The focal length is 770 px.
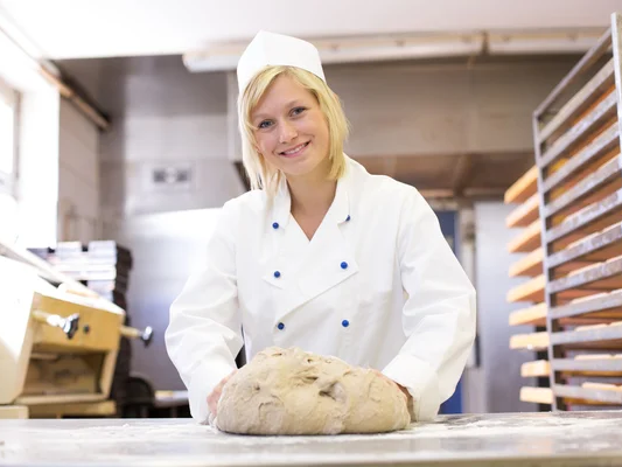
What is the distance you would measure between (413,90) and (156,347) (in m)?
2.71

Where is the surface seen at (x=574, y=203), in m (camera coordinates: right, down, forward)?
(1.10, -0.12, 3.21)

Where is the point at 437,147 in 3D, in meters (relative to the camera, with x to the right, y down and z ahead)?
(0.85, -0.58, 5.21)

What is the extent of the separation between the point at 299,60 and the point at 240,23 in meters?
2.80

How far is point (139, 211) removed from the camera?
6.02 m

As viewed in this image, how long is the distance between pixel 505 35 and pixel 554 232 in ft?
5.77

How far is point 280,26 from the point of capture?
181 inches

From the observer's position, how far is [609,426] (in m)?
1.33

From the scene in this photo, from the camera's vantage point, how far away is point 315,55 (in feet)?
6.45

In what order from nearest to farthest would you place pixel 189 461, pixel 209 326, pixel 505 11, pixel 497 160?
1. pixel 189 461
2. pixel 209 326
3. pixel 505 11
4. pixel 497 160

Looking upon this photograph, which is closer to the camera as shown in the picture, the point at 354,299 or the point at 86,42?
the point at 354,299

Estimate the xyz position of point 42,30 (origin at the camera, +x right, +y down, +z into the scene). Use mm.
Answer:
(-1534, -1158, 4446)

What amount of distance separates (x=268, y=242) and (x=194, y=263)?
4.12m

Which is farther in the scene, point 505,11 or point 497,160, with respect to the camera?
point 497,160

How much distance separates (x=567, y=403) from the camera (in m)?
3.51

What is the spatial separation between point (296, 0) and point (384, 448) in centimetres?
357

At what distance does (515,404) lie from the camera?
5.75 metres

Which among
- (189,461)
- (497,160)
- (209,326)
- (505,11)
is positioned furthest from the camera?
(497,160)

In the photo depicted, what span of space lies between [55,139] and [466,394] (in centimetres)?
355

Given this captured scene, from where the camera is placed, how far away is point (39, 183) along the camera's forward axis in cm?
519

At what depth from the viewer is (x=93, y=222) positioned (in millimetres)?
5965

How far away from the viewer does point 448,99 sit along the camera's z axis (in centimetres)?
528

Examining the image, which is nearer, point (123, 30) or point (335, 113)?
point (335, 113)
